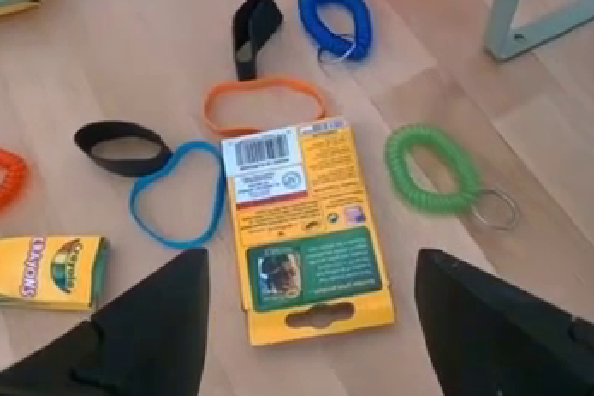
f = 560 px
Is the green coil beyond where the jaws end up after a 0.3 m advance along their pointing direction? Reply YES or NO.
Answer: NO
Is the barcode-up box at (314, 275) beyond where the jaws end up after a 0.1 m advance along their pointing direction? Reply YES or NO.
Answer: YES
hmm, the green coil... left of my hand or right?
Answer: The answer is right.
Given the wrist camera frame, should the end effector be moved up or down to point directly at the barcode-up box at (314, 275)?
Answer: Down from the camera's view.
